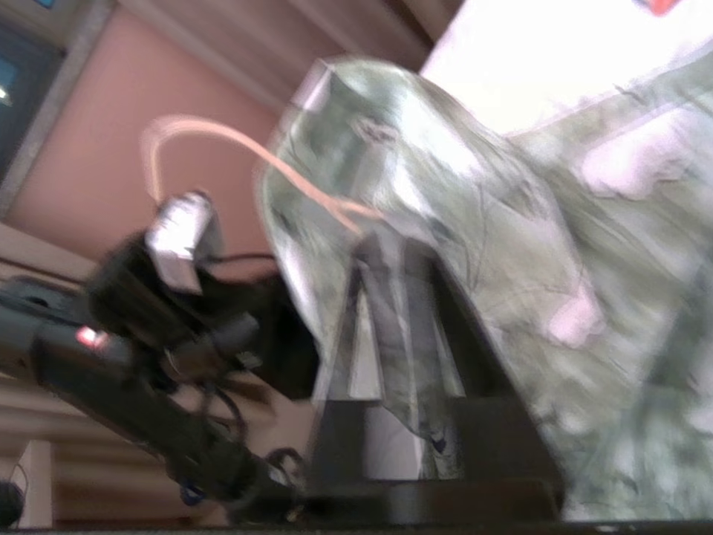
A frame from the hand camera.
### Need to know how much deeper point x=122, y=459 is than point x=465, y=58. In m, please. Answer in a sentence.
Relative to point x=465, y=58, point x=122, y=459 is further back by 0.80 metres.

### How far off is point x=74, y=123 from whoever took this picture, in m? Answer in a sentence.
Looking through the camera, point x=74, y=123 is about 1.34 metres away.

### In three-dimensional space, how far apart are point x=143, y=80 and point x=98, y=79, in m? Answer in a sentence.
As the crow flies, point x=143, y=80 to point x=98, y=79 is 0.12 metres.

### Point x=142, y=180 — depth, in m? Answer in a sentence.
From the look of it, point x=142, y=180 is 1.47 metres from the camera.

